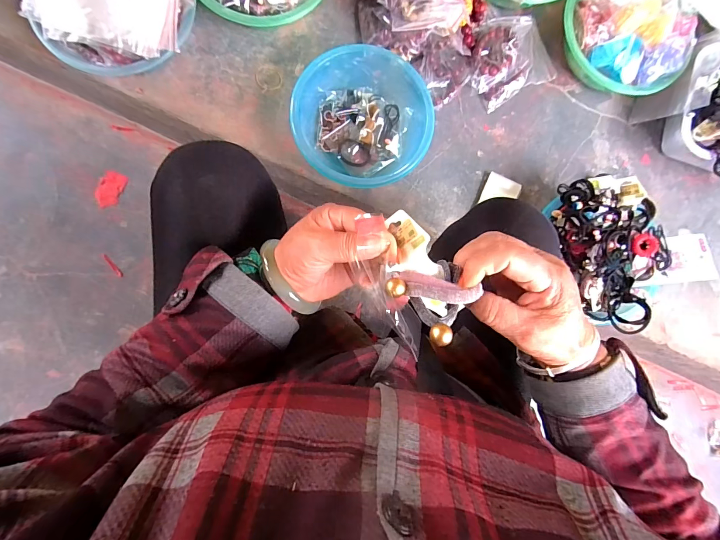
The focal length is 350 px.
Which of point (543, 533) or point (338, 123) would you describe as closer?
point (543, 533)

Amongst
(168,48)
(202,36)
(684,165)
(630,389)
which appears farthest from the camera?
(684,165)

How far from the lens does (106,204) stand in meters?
0.731

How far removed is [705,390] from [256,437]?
1133 millimetres

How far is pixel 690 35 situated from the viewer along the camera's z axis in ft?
1.922

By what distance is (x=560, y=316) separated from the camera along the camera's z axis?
0.238 metres

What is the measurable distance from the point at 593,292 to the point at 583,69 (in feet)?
1.307

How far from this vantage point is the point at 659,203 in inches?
26.86

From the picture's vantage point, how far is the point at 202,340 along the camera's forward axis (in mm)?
273

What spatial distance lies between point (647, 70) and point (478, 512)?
2.476ft

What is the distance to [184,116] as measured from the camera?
0.596 meters

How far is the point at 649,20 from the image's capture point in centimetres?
56.4

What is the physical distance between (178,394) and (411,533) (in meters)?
0.193

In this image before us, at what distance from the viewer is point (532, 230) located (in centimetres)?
39.7

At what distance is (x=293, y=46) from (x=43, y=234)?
2.080ft

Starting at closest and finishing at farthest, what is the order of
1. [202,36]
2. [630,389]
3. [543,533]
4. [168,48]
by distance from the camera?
[543,533] < [630,389] < [168,48] < [202,36]

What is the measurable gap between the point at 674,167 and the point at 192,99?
90.9 cm

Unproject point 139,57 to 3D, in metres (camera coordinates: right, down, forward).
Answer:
(-0.328, -0.316, 0.516)

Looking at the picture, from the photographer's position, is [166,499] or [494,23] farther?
[494,23]

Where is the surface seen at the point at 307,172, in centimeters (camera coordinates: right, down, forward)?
(-9.2, -17.1, 60.9)

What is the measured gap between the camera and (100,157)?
2.444 feet

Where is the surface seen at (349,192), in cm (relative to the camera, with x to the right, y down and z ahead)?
(-1.8, -13.8, 61.6)
